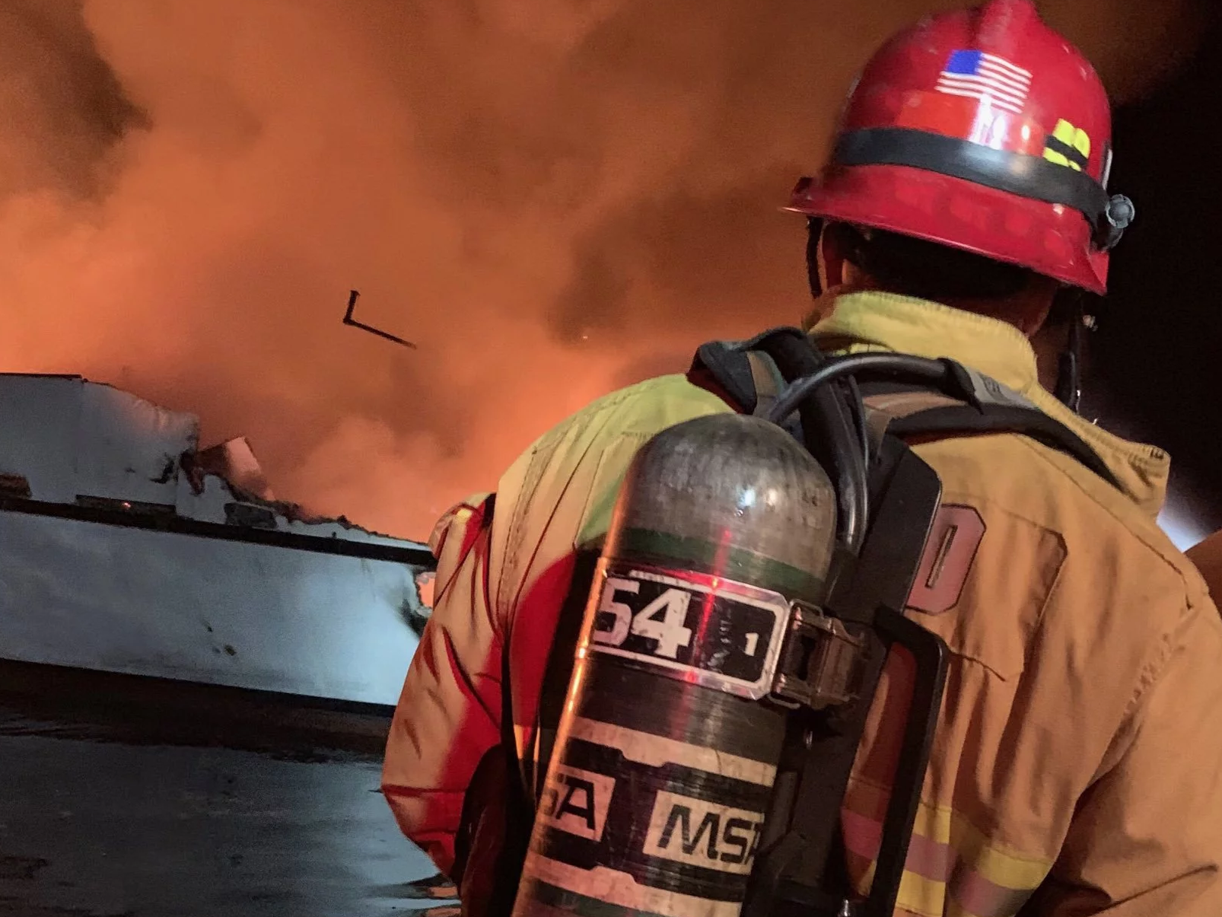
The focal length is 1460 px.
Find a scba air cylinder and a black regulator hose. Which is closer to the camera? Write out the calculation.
Scba air cylinder: at (662, 766), depth ≈ 92.8 cm
Black regulator hose: at (825, 428), depth ≈ 102.5 cm
Compare the depths: 92.8 < 102.5
Answer: scba air cylinder
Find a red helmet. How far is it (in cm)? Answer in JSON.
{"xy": [980, 146], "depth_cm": 125.8}
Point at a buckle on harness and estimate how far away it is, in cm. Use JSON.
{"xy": [819, 660], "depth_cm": 94.8}
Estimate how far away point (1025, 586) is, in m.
0.974
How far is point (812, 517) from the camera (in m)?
0.946
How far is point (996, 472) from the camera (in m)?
1.004
